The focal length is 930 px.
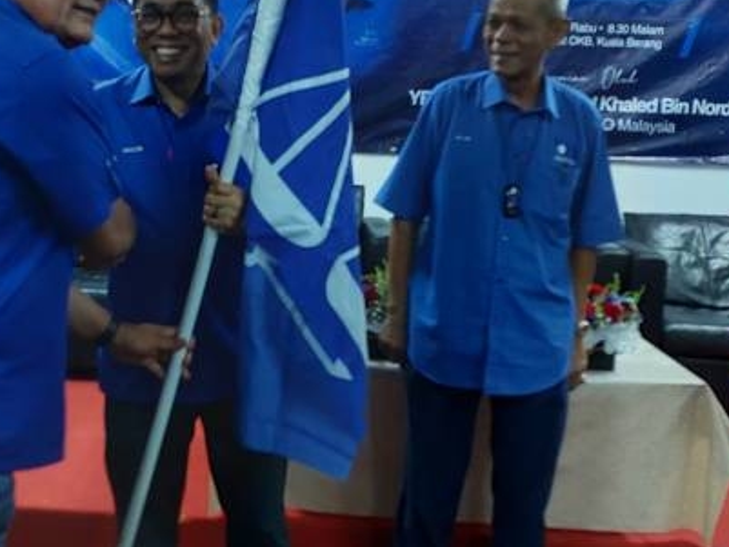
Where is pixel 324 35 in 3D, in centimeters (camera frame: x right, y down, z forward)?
(-6, -37, 142)

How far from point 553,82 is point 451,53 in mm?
179

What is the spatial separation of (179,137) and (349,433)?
0.56m

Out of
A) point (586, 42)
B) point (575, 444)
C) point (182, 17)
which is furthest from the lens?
point (575, 444)

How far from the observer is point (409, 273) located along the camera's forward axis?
1679 mm

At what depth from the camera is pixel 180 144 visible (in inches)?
53.7

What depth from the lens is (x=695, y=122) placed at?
166 cm

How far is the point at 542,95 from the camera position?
1572 millimetres

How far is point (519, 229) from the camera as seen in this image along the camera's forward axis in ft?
5.41

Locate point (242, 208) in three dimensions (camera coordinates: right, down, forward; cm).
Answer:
(-19, -10, 141)

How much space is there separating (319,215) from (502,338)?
17.5 inches

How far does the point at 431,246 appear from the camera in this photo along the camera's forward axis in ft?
5.47

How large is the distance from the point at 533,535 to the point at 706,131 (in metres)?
0.78

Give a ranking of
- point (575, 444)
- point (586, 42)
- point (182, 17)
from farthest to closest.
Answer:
point (575, 444) > point (586, 42) > point (182, 17)

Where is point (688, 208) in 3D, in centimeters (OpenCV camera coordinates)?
(56, -12, 173)

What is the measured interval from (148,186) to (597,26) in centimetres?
79

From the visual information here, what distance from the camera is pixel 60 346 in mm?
1335

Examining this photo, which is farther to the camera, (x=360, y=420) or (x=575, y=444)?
(x=575, y=444)

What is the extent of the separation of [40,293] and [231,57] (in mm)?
451

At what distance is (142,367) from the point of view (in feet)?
4.60

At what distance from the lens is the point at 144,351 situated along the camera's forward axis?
139 centimetres

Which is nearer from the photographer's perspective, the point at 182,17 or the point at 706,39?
the point at 182,17
